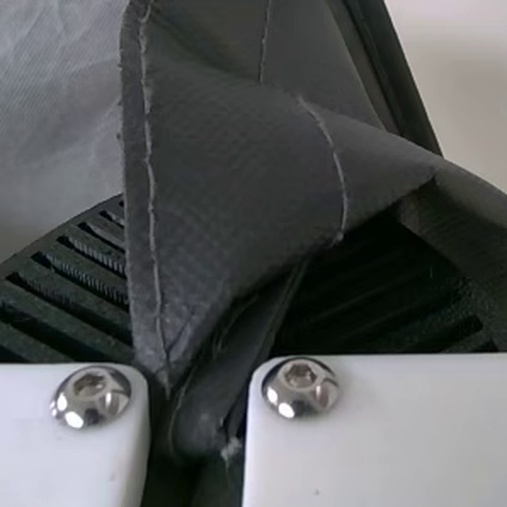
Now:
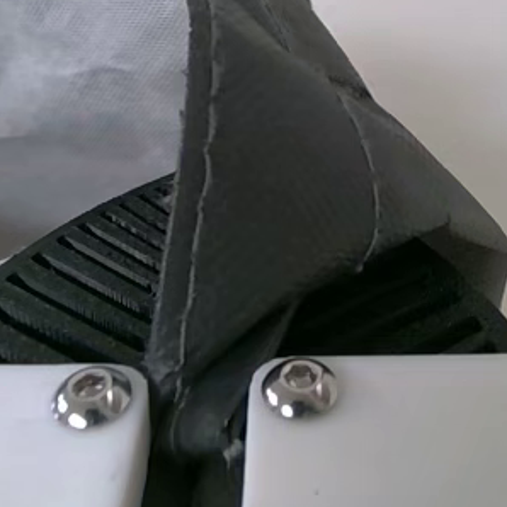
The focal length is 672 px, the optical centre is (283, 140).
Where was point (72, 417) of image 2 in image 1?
on the gripper
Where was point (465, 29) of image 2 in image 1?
out of view
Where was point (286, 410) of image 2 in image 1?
moved
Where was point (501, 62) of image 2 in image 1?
out of view
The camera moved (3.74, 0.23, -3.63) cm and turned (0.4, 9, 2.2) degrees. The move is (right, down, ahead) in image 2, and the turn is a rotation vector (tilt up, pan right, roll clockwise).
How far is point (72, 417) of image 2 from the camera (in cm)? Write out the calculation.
In image 1: it moves with the camera, so can't triangulate
Depth ≈ 6.3 cm
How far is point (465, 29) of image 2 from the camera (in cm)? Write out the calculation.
In image 1: out of view, so can't triangulate
Depth ≈ 36.1 cm
